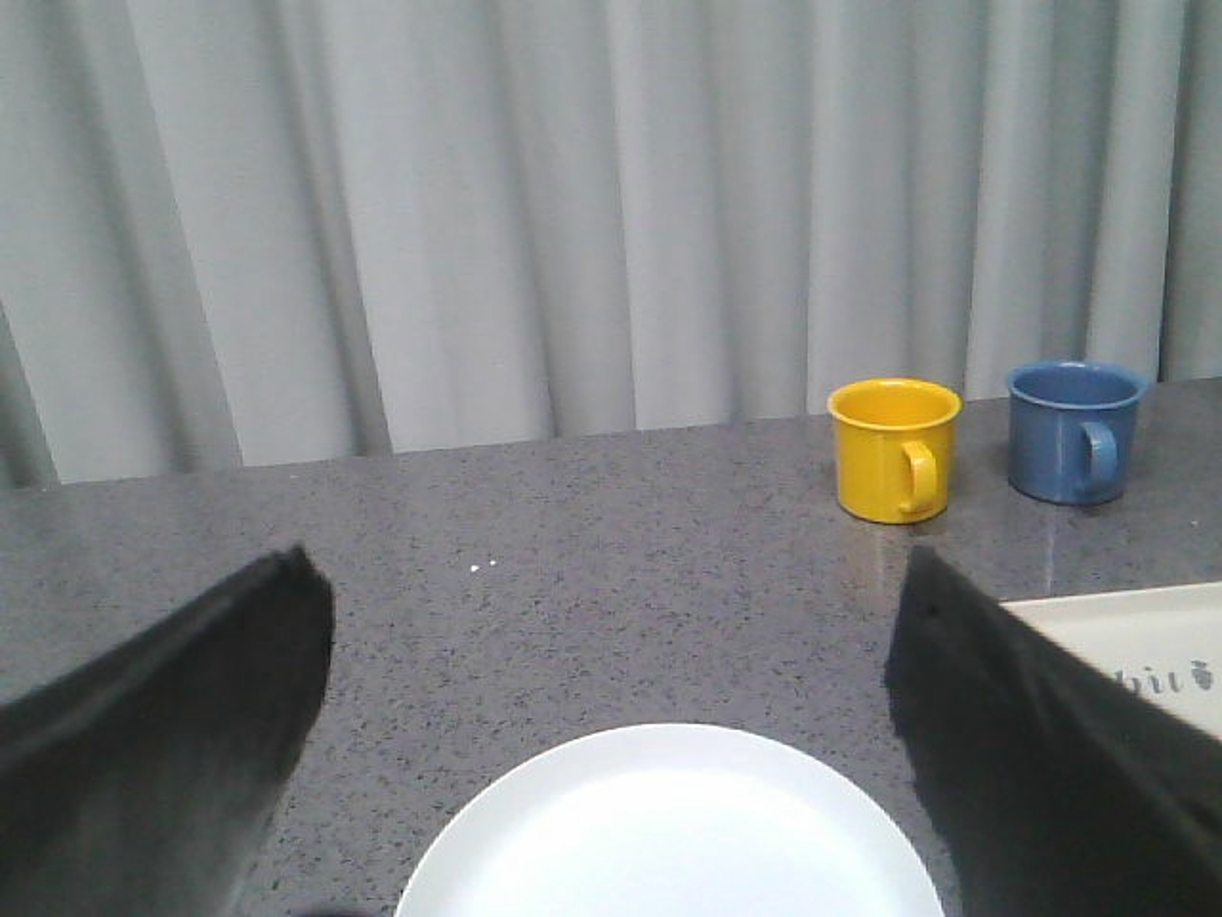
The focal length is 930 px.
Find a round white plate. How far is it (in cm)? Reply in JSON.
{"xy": [663, 820], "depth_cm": 38.4}
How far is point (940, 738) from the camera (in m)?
0.10
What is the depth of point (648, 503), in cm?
63.8
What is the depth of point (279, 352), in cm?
72.6
